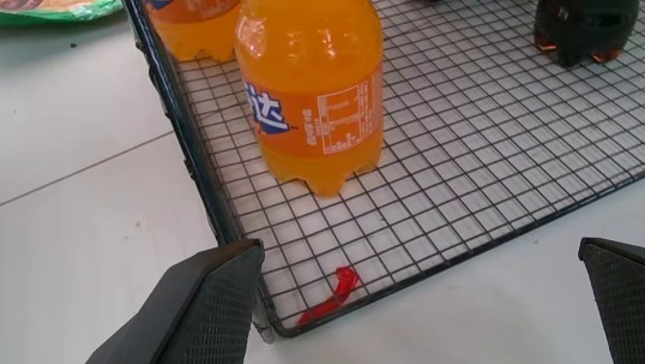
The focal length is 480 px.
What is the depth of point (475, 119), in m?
0.27
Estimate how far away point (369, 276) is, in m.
0.21
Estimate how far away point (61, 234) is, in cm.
22.0
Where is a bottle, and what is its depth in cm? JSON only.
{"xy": [308, 41], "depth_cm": 17.8}
